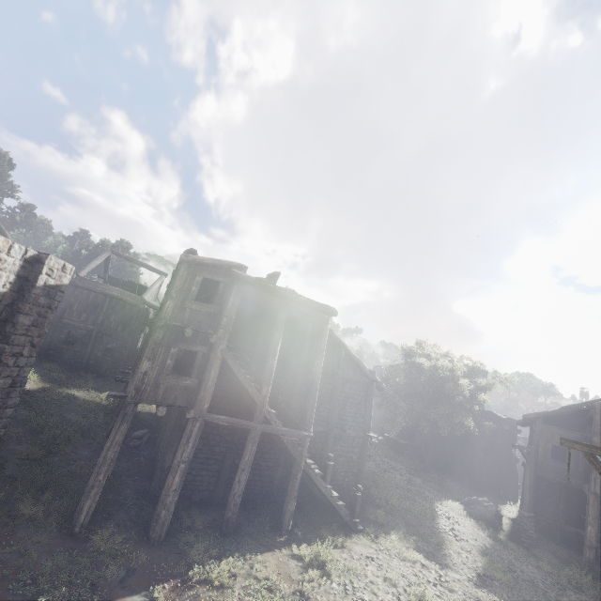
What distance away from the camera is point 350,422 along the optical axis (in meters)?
16.4

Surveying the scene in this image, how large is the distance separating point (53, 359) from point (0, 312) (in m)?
14.2

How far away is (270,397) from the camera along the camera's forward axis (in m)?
14.5

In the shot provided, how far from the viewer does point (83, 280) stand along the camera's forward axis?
21.4 metres

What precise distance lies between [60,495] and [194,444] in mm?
4787

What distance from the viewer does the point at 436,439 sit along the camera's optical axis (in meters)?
30.9

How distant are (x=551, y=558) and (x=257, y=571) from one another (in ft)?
55.5

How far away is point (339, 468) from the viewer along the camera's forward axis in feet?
51.4

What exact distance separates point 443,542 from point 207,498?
1126 centimetres

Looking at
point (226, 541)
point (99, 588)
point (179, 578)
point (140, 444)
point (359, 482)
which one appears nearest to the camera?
point (99, 588)

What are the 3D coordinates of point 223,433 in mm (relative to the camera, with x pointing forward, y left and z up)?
(13273, 3422, -5869)

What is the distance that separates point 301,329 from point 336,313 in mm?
2566

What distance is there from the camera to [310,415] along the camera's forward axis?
12.9m

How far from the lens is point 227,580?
27.9ft

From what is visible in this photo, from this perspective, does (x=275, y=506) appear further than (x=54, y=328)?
No

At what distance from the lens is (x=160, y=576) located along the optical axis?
8578 millimetres

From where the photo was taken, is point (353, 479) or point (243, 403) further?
point (353, 479)

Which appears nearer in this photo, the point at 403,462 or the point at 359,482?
the point at 359,482

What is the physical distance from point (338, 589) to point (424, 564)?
16.4 ft

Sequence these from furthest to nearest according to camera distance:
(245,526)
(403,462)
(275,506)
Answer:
(403,462) > (275,506) > (245,526)

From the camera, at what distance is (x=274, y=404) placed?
47.9ft

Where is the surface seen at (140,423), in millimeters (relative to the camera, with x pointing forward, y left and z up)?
(16984, 9049, -6980)

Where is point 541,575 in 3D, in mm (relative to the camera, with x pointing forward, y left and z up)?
(13734, -11009, -12554)
